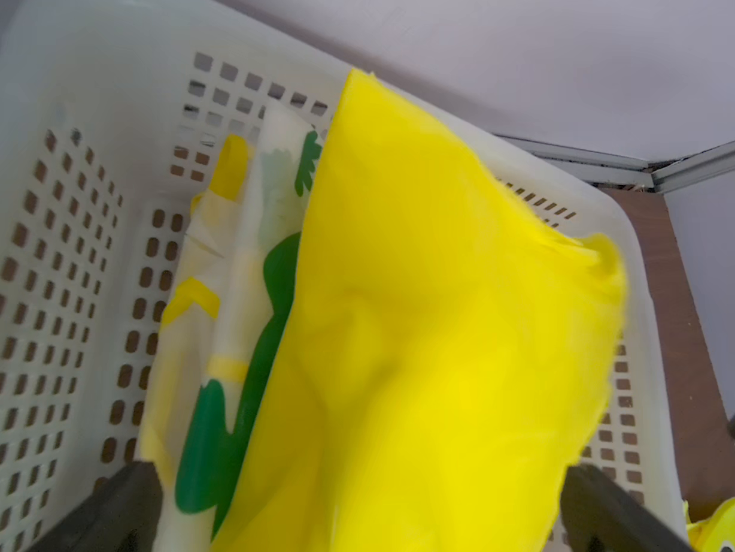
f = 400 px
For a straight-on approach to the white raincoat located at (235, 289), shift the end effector 4.2 cm left and 1.4 cm up.
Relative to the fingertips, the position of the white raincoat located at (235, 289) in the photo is higher.
